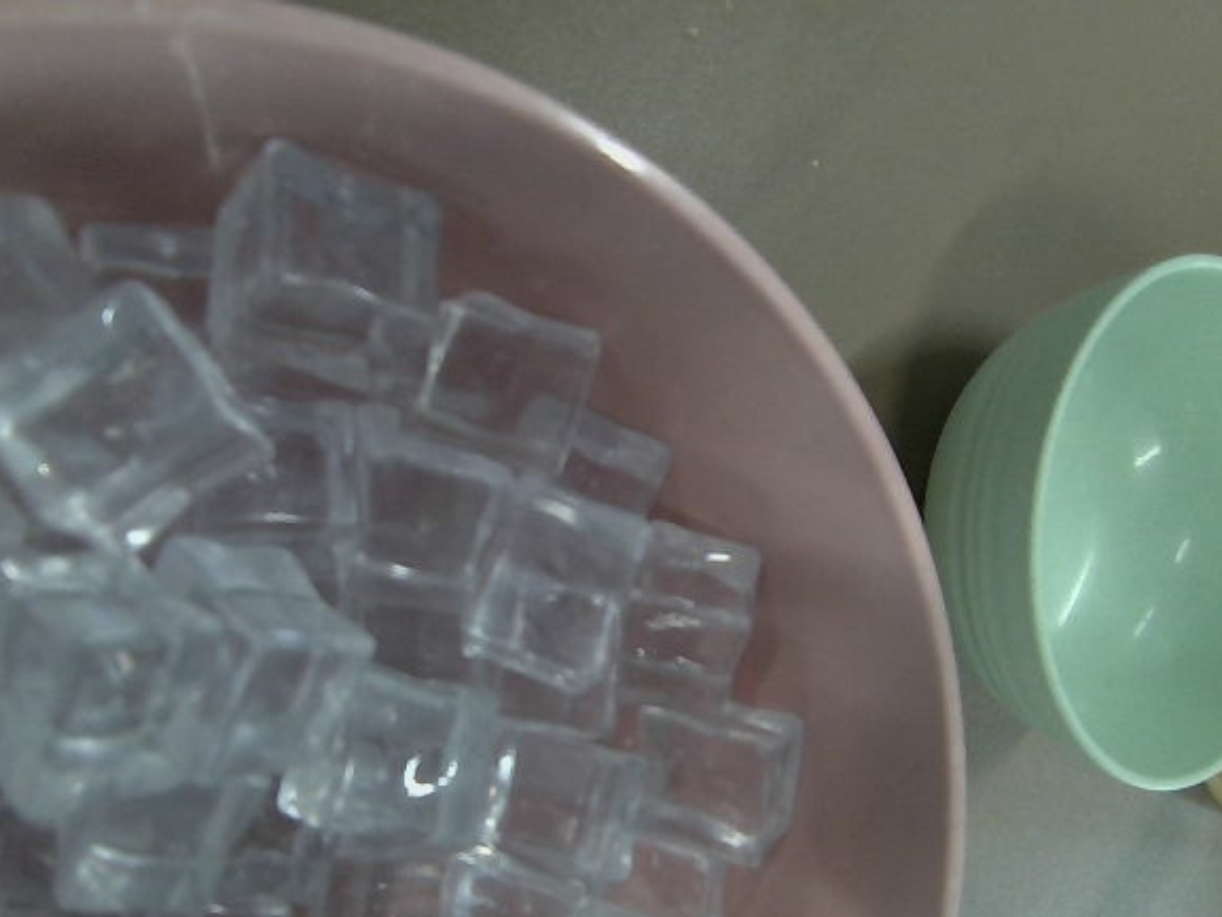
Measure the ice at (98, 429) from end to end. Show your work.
True size ≈ 2.6 cm
Edges: (17, 488), (205, 354)
Apparent size = √((205 − 17)² + (488 − 354)²) = 231 px
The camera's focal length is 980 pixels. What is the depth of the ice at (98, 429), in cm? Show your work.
Distance = focal length × true size ÷ apparent size = 980 × 2.6 ÷ 231 = 11.0 cm
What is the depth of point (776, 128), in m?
0.244
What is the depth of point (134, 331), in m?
0.113
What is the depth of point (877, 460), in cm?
13.6
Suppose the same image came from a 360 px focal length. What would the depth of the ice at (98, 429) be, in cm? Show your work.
Distance = focal length × true size ÷ apparent size = 360 × 2.6 ÷ 231 = 4.1 cm
